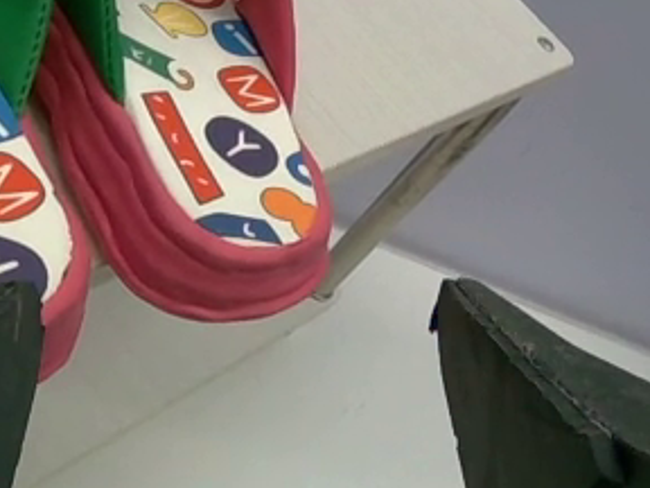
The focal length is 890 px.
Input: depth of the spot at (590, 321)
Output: 39.3 inches
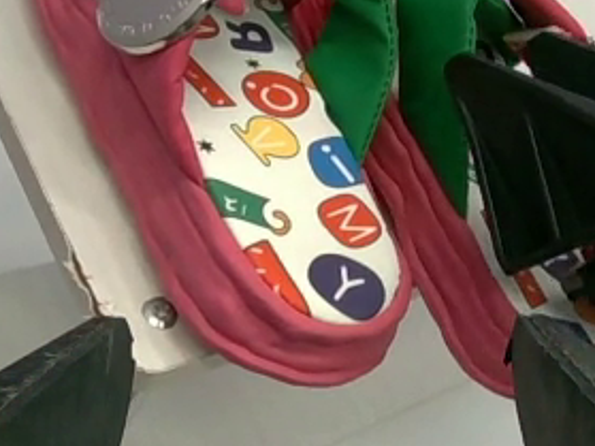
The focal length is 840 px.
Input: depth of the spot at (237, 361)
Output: 10.1 inches
